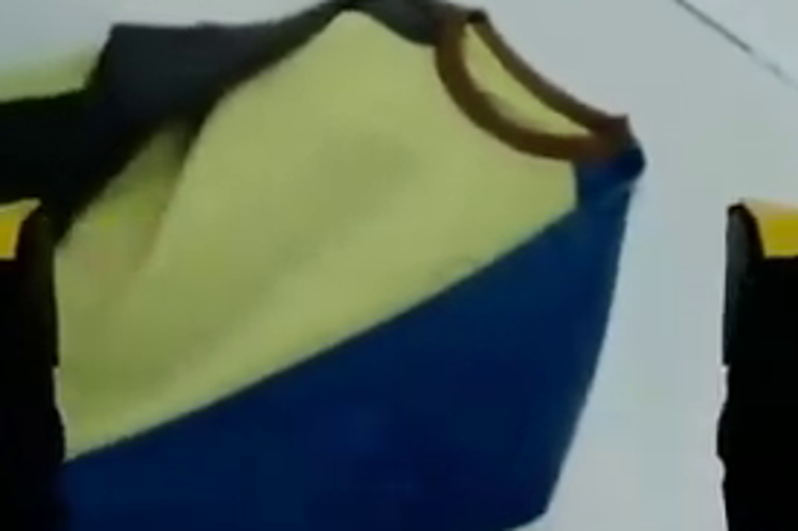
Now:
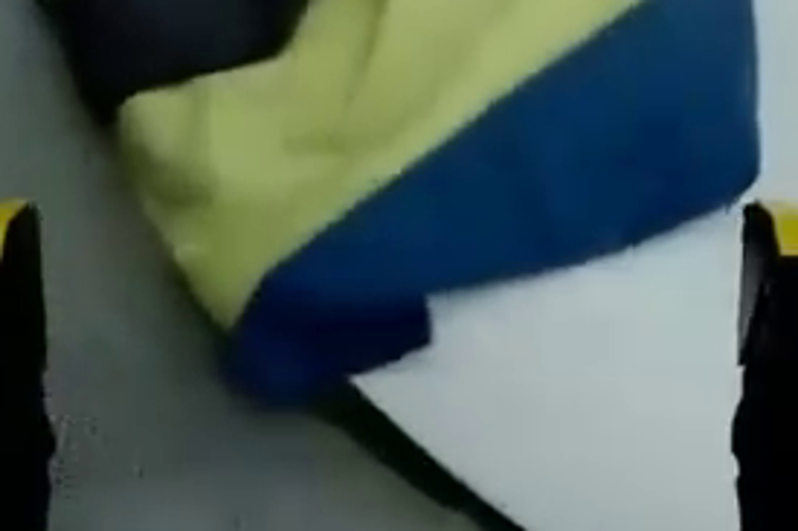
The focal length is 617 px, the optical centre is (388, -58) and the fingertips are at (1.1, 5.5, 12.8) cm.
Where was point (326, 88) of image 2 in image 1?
[82, 310]
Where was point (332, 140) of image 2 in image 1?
[75, 370]
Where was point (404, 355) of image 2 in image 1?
out of view
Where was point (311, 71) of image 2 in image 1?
[72, 287]
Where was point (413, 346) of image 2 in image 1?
out of view
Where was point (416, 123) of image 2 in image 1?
[183, 372]
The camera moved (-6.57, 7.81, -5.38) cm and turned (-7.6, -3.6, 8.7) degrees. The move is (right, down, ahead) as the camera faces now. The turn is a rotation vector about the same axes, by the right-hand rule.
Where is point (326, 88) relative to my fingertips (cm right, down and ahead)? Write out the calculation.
Same point in image 1: (82, 310)
Lens distortion: too large to triangulate
Depth ≈ 28.8 cm
Right of the camera ≈ -3.0 cm
Down from the camera ≈ 7.0 cm
Offset = (right, down, depth) - fingertips = (-3.0, 7.0, 28.8) - (1.1, 5.5, 12.8) = (-4.1, 1.5, 16.0) cm
Between the fingers? no
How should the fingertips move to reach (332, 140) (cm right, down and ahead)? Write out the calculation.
Same point in image 1: (75, 370)
Lens distortion: too large to triangulate
Depth ≈ 26.5 cm
Right of the camera ≈ -2.5 cm
Down from the camera ≈ 8.8 cm
Offset = (right, down, depth) - fingertips = (-2.5, 8.8, 26.5) - (1.1, 5.5, 12.8) = (-3.6, 3.3, 13.7) cm
Between the fingers? no
